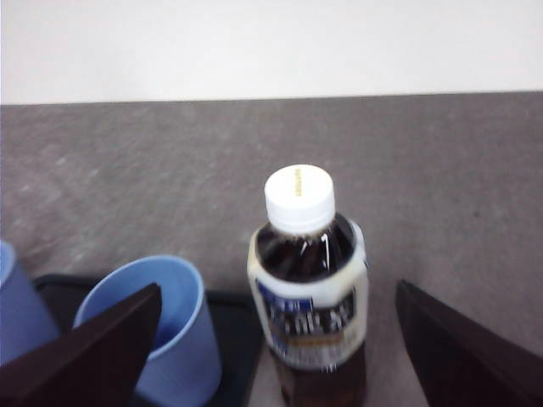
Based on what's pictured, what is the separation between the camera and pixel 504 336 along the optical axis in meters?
0.31

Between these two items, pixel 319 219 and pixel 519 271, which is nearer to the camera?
pixel 319 219

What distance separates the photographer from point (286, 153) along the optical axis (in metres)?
0.54

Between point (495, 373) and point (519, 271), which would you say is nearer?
point (495, 373)

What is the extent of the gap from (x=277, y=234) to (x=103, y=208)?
1.289ft

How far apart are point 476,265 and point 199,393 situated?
272 millimetres

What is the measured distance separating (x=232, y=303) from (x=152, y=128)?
387 millimetres

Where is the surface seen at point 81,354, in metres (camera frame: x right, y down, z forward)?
(-0.042, 0.032, 0.081)

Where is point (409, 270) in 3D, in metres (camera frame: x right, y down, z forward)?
(0.127, 0.066, 0.372)

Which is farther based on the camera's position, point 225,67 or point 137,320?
point 225,67

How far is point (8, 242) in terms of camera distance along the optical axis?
46.7 cm

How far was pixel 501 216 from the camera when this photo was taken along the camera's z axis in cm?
40.7

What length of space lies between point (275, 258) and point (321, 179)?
0.04m

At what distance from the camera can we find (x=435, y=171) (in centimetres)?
47.3

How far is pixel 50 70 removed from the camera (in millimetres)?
705

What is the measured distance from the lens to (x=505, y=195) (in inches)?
16.88

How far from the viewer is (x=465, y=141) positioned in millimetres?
511

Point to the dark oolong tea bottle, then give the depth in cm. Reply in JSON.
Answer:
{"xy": [310, 297], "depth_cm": 17.2}
